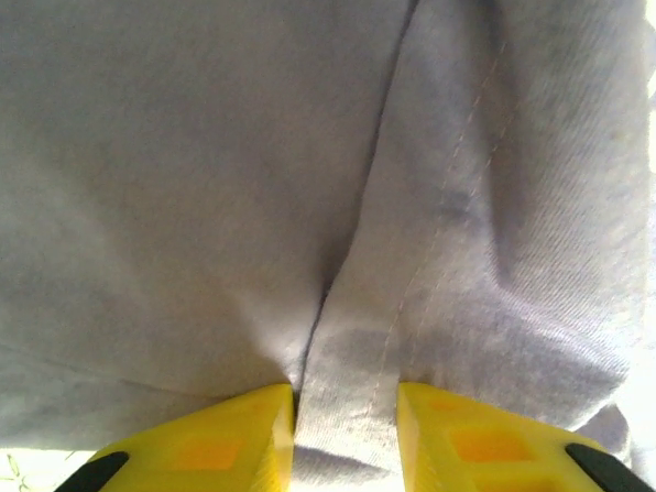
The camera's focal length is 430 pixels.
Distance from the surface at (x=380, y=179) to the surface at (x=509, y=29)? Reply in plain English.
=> From the surface at (x=509, y=29) to the surface at (x=380, y=179) it is 3.3 centimeters.
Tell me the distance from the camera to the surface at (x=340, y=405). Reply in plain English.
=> The camera sees the surface at (x=340, y=405) at a depth of 9.2 centimeters.
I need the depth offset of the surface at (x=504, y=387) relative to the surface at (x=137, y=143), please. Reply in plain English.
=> The surface at (x=504, y=387) sits deeper in the scene than the surface at (x=137, y=143), by 2.6 centimeters.
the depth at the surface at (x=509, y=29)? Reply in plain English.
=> From the lens, the surface at (x=509, y=29) is about 7.0 centimeters away.
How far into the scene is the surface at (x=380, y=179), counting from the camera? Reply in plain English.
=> The estimated depth of the surface at (x=380, y=179) from the camera is 7.9 centimeters.
